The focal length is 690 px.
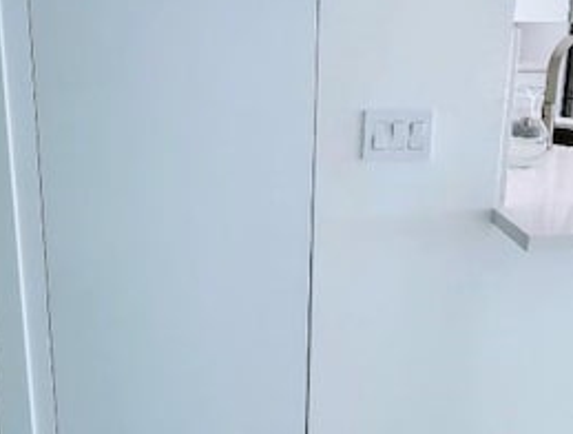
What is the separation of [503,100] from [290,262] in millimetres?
626

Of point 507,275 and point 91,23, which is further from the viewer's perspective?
point 507,275

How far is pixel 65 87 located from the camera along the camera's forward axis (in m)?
1.44

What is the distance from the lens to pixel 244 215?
1.60 metres

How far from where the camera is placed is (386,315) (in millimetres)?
1739

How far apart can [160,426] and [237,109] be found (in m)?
0.80

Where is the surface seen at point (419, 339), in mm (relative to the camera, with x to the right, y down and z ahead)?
(333, 297, 1774)

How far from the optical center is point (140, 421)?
1743 millimetres

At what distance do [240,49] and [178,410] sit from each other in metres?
0.88

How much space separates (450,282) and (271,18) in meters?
0.78

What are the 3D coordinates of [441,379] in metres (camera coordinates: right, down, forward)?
(0.40, 0.40, 1.83)

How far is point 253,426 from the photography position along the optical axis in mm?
1794

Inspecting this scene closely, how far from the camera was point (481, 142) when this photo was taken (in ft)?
5.27

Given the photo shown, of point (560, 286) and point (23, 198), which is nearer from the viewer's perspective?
point (23, 198)

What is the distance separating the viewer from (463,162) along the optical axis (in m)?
1.62

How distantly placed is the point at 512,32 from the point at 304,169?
58 centimetres

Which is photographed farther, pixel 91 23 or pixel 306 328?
pixel 306 328

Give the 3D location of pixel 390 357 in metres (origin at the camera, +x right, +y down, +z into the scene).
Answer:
(0.26, 0.34, 1.78)

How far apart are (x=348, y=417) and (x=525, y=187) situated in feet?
2.44

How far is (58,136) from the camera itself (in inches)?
58.1

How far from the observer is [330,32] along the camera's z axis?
1471 millimetres
